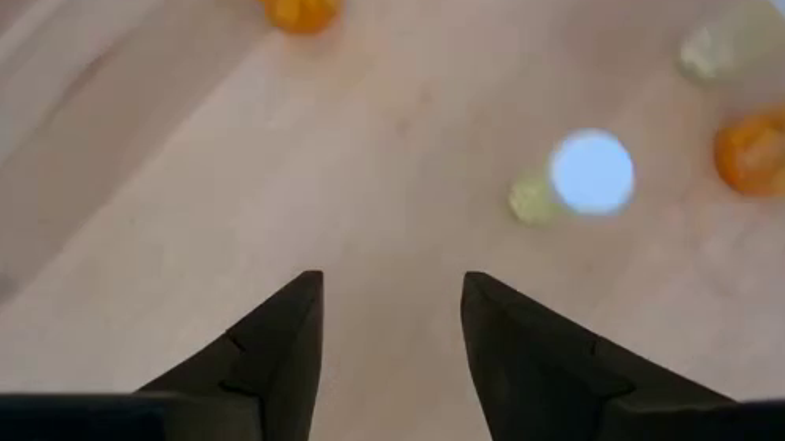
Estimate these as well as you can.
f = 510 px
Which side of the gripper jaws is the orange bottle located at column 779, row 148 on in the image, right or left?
Right.
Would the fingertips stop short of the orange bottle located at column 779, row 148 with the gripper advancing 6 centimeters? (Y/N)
Y.
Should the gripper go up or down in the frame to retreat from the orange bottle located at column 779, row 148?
Down.
